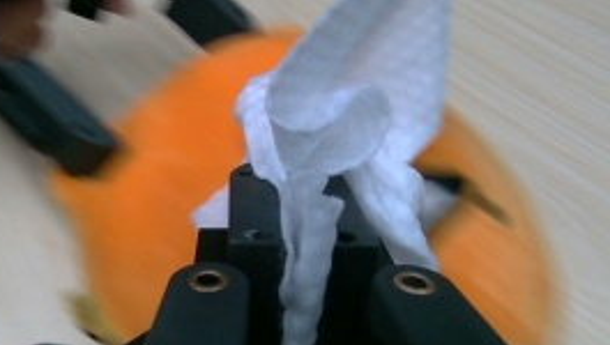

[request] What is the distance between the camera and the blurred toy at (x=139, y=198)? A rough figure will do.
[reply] About 119 millimeters.
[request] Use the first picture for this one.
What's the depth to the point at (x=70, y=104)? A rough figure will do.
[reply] About 133 millimeters.
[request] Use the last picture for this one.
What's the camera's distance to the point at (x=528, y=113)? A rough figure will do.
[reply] About 279 millimeters.
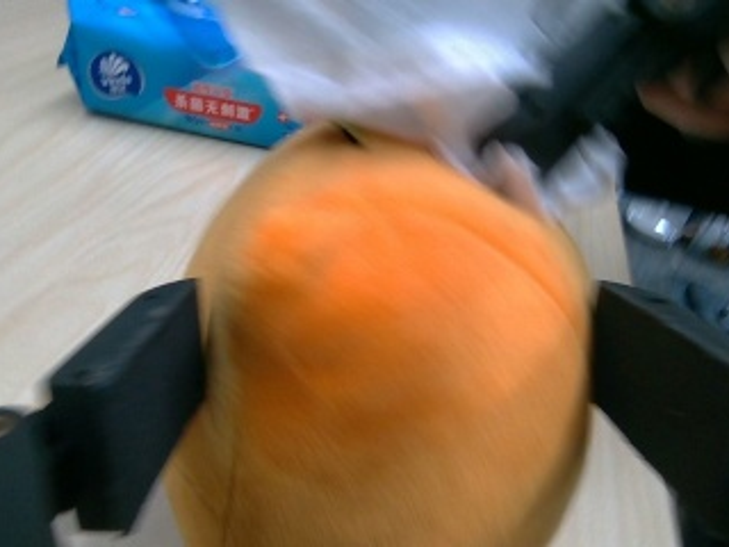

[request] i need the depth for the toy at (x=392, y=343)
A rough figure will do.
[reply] About 74 millimeters.
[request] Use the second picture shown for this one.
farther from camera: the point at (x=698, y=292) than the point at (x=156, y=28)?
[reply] Yes.
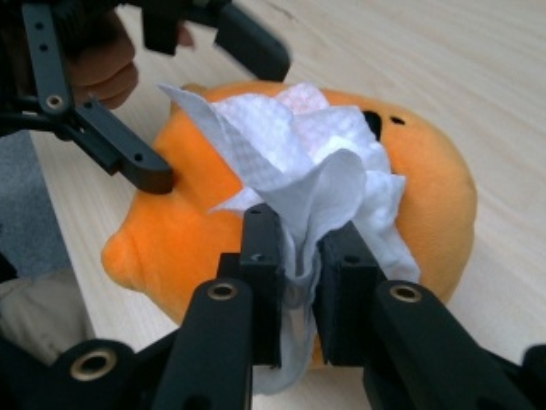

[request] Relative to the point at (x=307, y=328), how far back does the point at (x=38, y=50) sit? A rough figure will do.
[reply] About 41 millimeters.
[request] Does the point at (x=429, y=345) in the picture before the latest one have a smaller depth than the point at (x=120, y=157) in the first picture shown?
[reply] Yes.
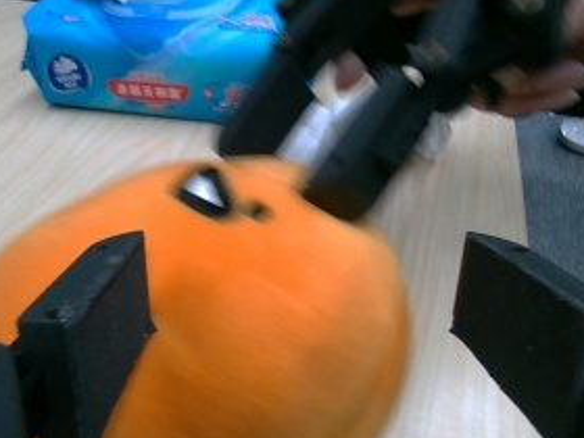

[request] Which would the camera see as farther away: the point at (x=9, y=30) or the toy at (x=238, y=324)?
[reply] The point at (x=9, y=30).
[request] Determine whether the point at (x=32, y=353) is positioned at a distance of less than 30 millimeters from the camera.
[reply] No.
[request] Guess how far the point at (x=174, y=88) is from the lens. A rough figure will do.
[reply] About 316 millimeters.
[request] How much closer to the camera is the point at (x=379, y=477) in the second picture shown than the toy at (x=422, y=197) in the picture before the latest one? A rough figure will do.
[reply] 55 millimeters.
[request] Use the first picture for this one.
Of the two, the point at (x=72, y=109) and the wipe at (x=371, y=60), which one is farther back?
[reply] The point at (x=72, y=109).
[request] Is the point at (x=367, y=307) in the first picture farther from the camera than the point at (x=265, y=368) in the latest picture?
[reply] No.
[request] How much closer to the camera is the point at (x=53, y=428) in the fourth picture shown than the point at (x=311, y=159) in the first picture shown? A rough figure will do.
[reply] 33 millimeters.
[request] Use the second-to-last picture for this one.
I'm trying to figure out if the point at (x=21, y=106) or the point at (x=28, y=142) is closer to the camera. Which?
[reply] The point at (x=21, y=106).
